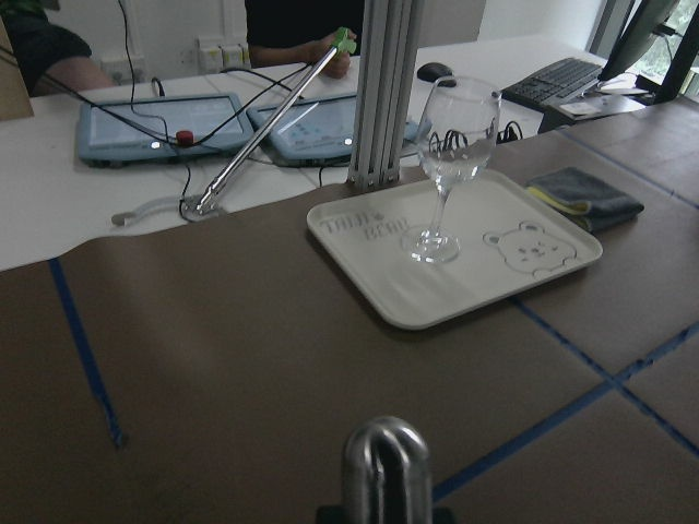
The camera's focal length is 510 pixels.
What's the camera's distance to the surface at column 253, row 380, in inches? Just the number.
18.2
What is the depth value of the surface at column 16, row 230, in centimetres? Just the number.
68.1
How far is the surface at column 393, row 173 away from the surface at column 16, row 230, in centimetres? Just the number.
51.7
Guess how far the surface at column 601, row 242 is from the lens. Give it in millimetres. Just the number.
676
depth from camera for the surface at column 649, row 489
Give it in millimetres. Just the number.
416
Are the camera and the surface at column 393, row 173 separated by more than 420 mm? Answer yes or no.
yes
